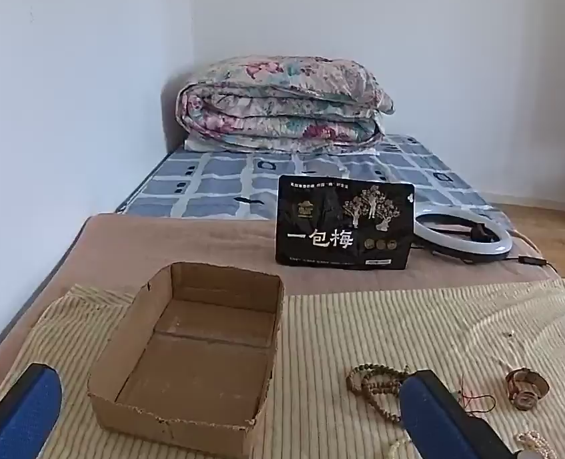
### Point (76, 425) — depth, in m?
It's 0.362 m away.

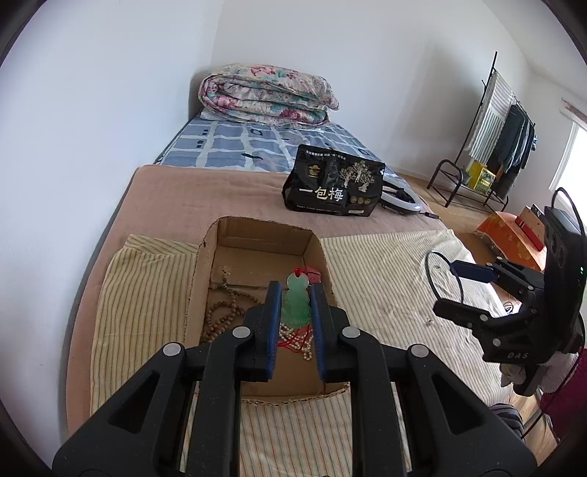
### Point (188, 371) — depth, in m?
It's 0.062 m away.

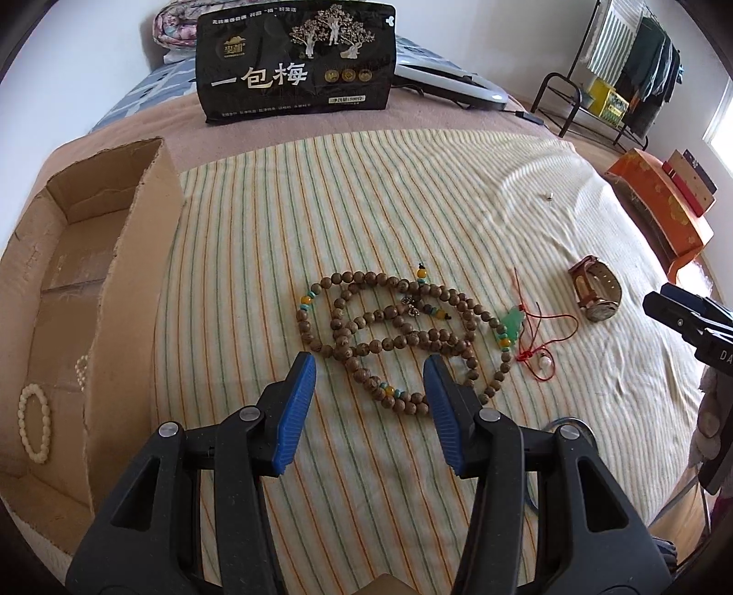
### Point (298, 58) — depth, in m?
It's 0.235 m away.

